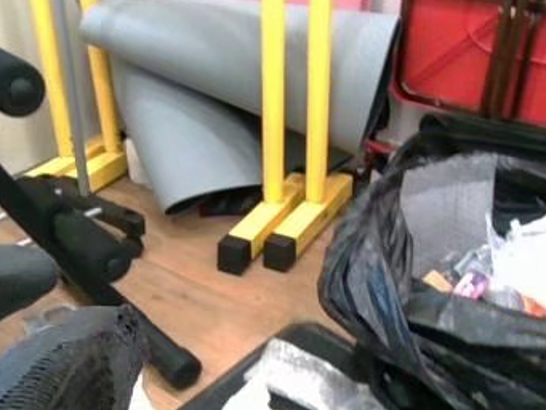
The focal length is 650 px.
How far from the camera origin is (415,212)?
0.808m

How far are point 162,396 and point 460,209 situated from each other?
1.538ft

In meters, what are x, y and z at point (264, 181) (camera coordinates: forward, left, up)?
(1.197, 0.014, 0.041)

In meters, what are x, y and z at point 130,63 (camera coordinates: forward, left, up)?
(1.229, 0.264, 0.262)

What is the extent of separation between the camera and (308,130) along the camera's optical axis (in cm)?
114.8

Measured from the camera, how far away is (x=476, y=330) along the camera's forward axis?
0.682 metres

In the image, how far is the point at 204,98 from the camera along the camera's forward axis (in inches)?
48.60

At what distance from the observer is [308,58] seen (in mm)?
1089

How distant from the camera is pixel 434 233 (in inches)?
32.57

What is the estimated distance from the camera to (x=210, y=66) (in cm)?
116.6

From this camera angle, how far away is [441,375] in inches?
26.36

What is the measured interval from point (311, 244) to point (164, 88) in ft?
1.308

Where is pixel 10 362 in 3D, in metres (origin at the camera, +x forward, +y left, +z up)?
(0.075, 0.031, -0.019)

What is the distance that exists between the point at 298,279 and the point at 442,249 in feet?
1.040

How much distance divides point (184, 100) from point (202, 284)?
1.188ft

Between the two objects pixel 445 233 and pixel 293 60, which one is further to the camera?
pixel 293 60

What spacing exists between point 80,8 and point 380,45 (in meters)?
0.587

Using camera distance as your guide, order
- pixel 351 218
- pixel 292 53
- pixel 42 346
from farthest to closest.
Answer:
pixel 292 53 → pixel 351 218 → pixel 42 346

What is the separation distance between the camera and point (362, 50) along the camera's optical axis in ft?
3.663

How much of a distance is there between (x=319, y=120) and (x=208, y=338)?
42.4 cm

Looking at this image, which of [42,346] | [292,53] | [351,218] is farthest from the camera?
[292,53]

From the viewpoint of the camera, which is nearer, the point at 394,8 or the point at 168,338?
the point at 168,338
